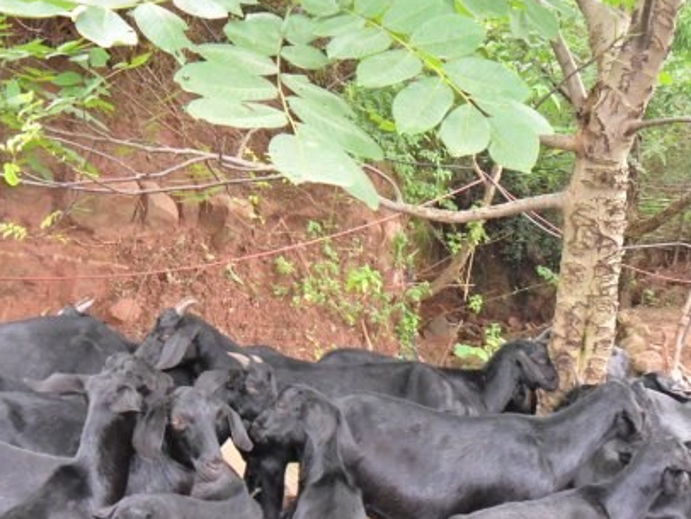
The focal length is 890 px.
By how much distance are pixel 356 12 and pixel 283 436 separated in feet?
8.78

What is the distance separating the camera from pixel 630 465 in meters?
4.41

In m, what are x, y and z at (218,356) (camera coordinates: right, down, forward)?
(-0.84, 0.64, 5.87)

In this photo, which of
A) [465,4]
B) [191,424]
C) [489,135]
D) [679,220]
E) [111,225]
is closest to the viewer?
[489,135]

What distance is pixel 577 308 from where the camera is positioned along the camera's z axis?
5475 mm

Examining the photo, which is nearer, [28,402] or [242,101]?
[242,101]

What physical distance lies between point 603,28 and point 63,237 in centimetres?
546

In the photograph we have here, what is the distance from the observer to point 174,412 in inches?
171

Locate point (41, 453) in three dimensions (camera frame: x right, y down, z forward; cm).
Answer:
(-149, 95, 436)

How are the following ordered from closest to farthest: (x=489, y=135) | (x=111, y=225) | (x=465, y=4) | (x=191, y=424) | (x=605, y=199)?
(x=489, y=135) → (x=465, y=4) → (x=191, y=424) → (x=605, y=199) → (x=111, y=225)

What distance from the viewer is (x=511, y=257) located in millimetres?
14087

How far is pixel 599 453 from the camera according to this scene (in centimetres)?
510

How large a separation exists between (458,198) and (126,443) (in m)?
9.24

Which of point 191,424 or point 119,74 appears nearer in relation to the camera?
point 191,424

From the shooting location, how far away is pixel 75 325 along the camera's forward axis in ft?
20.2

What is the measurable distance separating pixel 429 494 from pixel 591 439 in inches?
38.8

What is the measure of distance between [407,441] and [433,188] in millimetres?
6140

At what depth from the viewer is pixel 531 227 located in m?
13.8

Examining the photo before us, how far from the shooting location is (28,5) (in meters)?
2.25

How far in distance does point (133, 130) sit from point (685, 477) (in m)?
6.68

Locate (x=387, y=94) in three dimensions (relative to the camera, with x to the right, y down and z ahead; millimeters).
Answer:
(447, -1754, 9704)

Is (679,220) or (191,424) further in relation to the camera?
(679,220)

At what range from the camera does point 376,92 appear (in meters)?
9.27
